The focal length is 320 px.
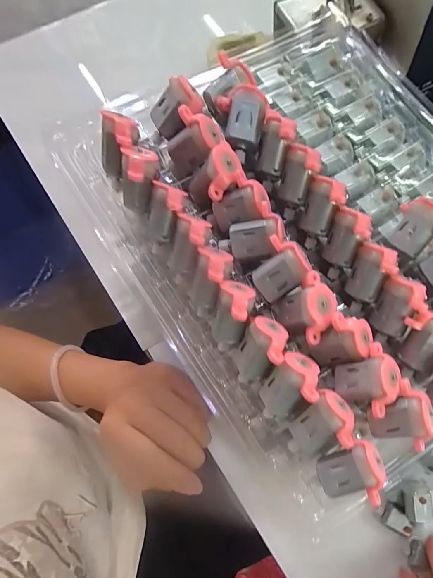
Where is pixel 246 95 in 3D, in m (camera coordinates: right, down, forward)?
(0.021, -0.096, 0.202)

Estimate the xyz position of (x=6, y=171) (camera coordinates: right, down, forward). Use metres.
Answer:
(-0.434, -0.222, 0.900)

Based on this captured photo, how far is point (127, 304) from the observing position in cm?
32.3

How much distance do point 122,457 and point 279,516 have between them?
0.136 meters

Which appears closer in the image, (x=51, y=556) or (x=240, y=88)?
(x=240, y=88)

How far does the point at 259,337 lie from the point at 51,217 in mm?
981

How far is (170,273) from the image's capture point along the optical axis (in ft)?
0.617

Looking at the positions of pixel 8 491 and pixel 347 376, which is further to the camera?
pixel 8 491

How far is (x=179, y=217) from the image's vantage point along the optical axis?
0.589ft

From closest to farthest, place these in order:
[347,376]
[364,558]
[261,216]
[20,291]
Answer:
[347,376], [261,216], [364,558], [20,291]

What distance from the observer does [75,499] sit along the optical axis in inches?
11.36

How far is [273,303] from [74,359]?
9.10 inches

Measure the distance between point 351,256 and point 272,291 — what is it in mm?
46

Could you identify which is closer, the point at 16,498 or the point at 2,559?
the point at 2,559

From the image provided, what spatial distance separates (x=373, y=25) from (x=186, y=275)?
10.29 inches

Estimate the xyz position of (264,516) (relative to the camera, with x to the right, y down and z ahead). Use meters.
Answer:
(0.039, 0.189, 0.228)

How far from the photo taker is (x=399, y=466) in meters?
0.122

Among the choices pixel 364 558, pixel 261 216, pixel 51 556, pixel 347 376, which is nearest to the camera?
pixel 347 376

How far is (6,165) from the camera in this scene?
88.6 centimetres

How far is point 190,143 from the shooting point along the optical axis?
0.199 meters

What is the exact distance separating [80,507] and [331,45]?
0.421m

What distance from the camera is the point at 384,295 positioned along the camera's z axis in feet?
0.497

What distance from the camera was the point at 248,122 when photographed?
0.201 m
